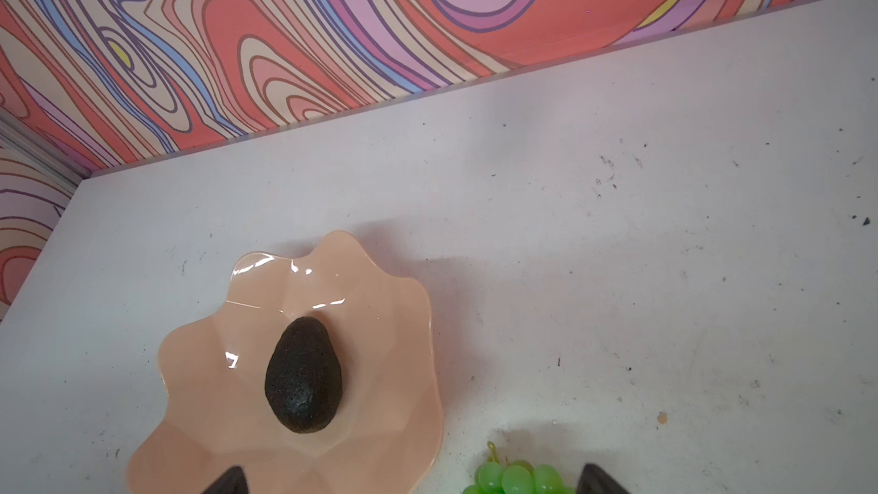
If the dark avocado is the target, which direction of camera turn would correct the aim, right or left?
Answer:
left
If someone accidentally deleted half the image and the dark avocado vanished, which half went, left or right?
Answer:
left
